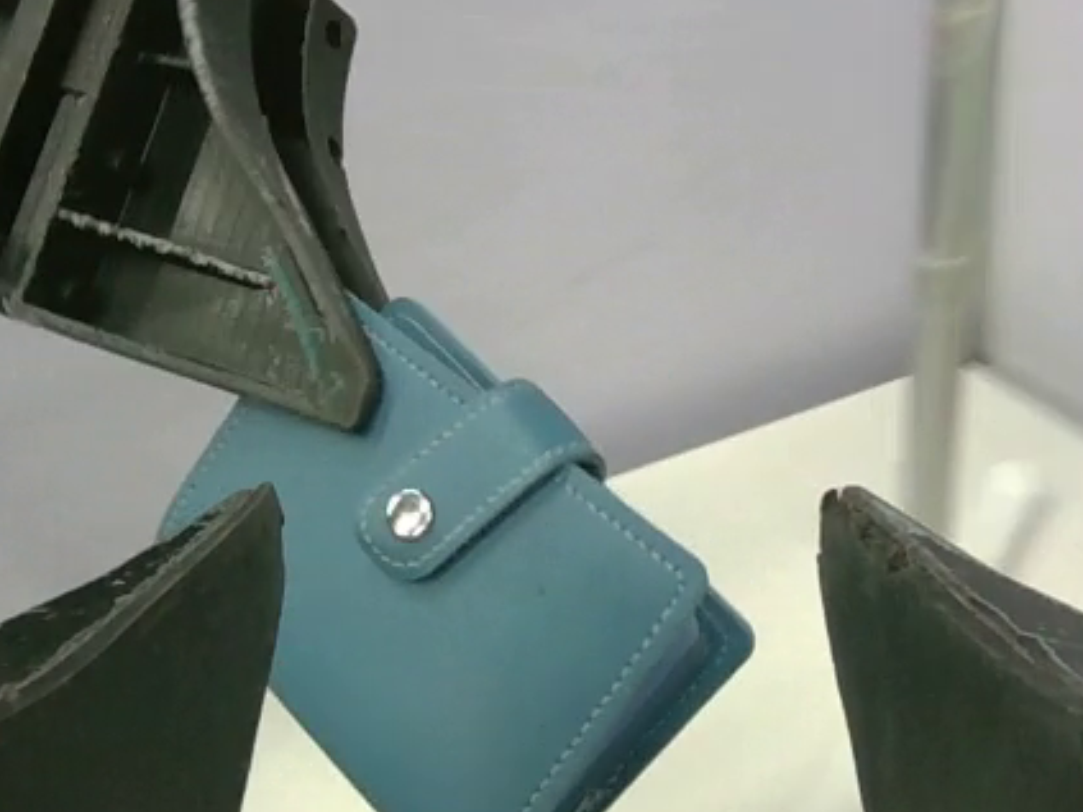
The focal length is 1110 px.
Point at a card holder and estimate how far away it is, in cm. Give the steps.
Pixel: (508, 633)
Endpoints: (295, 415), (625, 787)
Apparent size = sqrt((625 - 295)^2 + (787 - 415)^2) = 497 px
Real size: about 9.6 cm
Distance from the camera = focal length * real size / apparent size = 1110 * 9.6 / 497 = 21.4 cm
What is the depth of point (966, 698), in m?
0.09
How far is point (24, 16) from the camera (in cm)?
23.6
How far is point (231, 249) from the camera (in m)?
0.23
